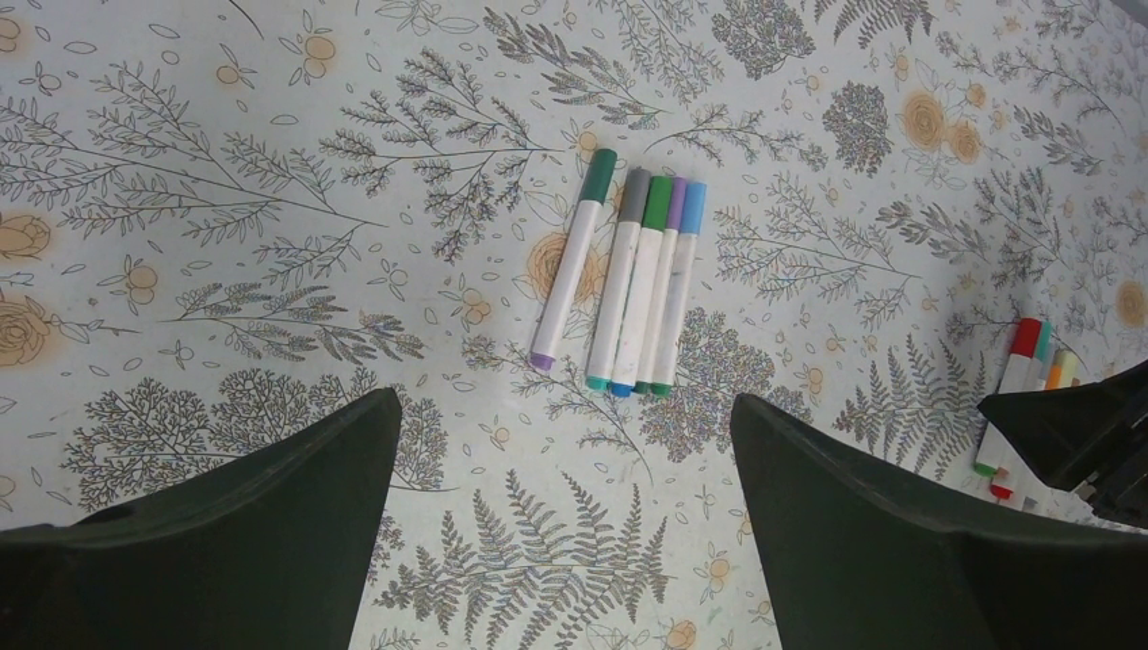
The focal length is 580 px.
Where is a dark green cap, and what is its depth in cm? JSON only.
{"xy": [596, 186], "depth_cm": 31.1}
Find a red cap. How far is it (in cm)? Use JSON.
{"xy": [1030, 325], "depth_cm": 42.8}
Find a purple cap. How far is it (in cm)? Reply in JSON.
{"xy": [680, 182], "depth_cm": 32.6}
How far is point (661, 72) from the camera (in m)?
0.33
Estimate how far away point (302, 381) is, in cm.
26.9
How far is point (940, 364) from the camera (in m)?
0.41
